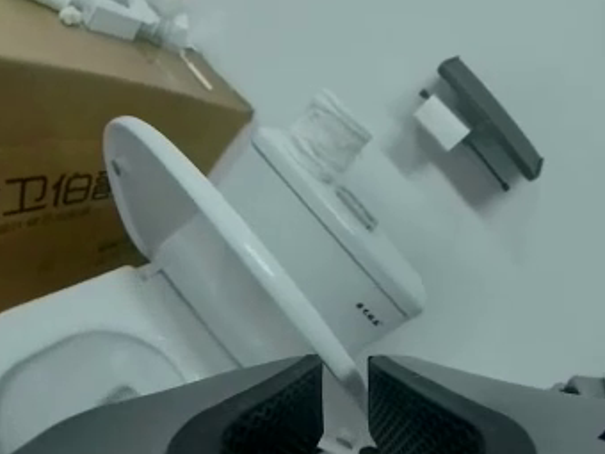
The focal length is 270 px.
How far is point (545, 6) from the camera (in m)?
0.418
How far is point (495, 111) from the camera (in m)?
0.464
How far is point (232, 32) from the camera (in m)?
0.607
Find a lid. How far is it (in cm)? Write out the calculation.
Position in the image: (342, 214)
Edge pixels: (266, 128), (424, 307)
Apparent span = √((424 − 266)² + (307 − 128)²) = 239 px
True span ≈ 34.2 cm
Depth = focal length × true span / apparent span = 270 × 34.2 / 239 = 38.6 cm
